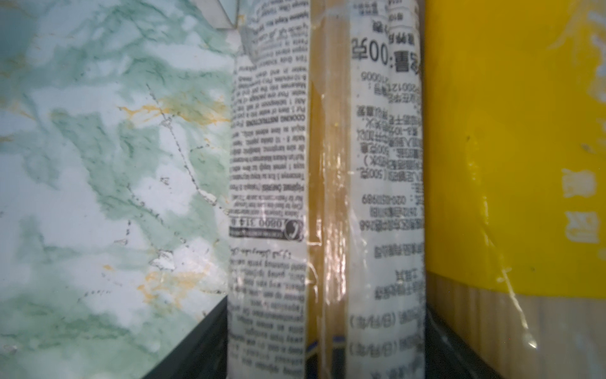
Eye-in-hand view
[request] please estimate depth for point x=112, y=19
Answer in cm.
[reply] 11.7
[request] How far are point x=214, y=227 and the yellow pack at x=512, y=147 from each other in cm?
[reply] 12.6
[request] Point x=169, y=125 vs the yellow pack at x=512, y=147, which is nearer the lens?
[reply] yellow pack at x=512, y=147
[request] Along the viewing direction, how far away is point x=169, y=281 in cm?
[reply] 10.3
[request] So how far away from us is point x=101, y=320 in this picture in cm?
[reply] 10.3
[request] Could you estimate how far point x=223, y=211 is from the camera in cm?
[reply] 10.5
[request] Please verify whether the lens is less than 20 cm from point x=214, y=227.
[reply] Yes
